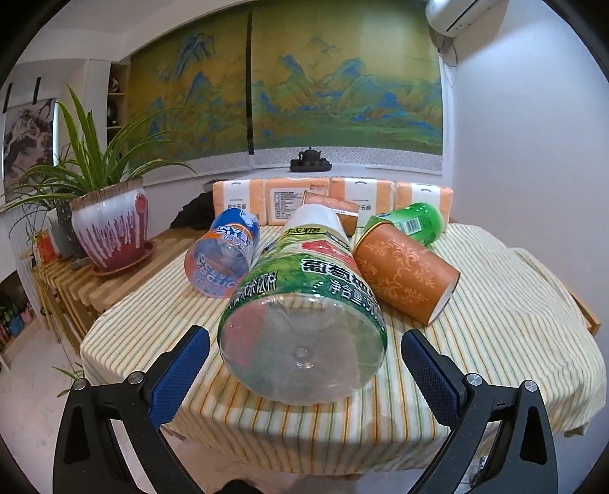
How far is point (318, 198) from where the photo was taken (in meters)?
0.346

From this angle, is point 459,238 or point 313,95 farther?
point 313,95

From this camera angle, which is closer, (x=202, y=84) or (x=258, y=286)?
(x=258, y=286)

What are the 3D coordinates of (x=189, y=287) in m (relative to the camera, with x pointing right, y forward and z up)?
(-0.134, 0.245, -0.032)

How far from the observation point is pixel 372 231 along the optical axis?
0.661ft

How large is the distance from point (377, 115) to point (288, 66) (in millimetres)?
780

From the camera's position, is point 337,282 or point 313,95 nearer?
point 337,282

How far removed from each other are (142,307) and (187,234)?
1.288 metres

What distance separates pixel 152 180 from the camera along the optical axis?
1.887 m

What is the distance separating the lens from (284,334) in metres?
0.094

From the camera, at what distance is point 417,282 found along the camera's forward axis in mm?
164

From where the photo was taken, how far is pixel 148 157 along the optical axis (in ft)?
5.873

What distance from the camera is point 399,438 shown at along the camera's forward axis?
0.096 m

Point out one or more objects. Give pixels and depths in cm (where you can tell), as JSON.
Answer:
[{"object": "orange patterned paper cup", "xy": [405, 274], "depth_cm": 17.1}, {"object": "striped tablecloth", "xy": [495, 342], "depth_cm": 14.7}, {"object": "large green-labelled clear plastic bottle", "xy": [304, 315]}]

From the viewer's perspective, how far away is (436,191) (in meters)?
0.356

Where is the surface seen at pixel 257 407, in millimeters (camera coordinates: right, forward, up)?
(-30, 121, -91)

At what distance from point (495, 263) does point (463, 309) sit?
0.508 ft

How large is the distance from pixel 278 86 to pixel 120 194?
1669 millimetres
